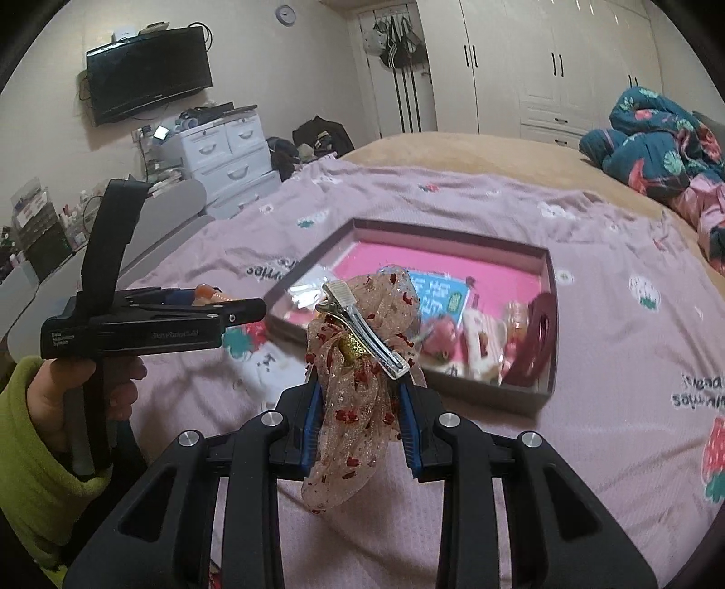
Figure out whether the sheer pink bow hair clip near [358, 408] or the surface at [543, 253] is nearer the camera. sheer pink bow hair clip near [358, 408]
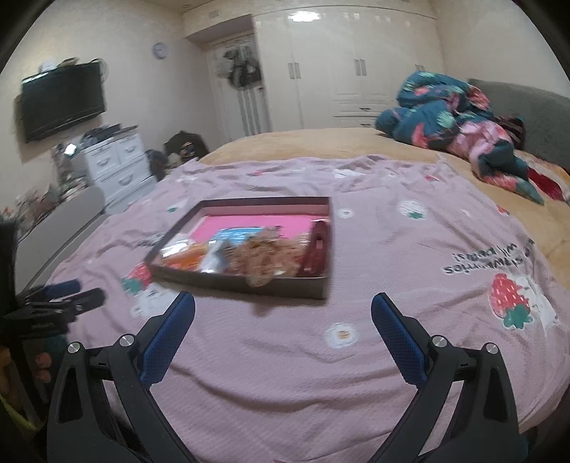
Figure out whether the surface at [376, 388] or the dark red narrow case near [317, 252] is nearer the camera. surface at [376, 388]
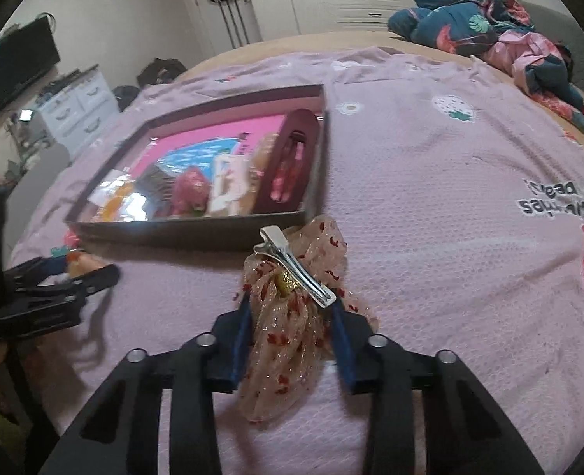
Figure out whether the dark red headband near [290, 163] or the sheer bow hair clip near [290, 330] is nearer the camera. sheer bow hair clip
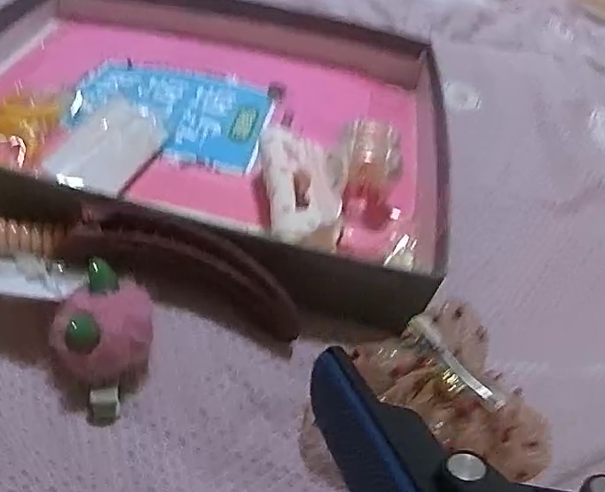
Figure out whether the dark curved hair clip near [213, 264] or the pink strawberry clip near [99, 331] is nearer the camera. pink strawberry clip
